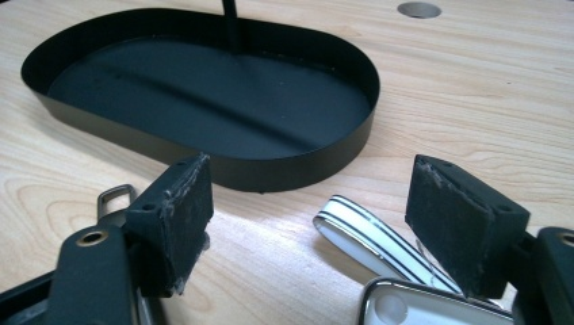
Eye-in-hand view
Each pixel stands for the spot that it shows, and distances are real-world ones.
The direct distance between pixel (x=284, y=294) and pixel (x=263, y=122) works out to 4.8 inches.
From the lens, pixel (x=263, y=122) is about 8.6 inches away.
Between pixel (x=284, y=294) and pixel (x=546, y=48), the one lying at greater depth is pixel (x=546, y=48).
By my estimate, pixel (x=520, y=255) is 2.5 inches from the camera.
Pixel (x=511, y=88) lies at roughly 9.4 inches from the camera.
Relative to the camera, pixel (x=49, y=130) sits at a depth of 8.9 inches.
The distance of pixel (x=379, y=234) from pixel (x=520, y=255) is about 2.9 inches.
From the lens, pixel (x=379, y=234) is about 5.3 inches away.
